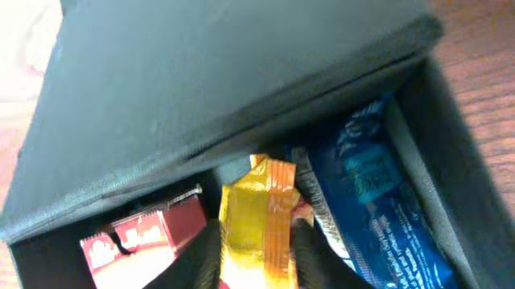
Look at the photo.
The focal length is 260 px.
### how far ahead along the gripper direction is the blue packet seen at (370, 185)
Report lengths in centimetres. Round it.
about 1 cm

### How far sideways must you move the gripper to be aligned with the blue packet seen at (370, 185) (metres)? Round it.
0.04 m to the right

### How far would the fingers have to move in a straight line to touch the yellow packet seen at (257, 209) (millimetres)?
about 12 mm

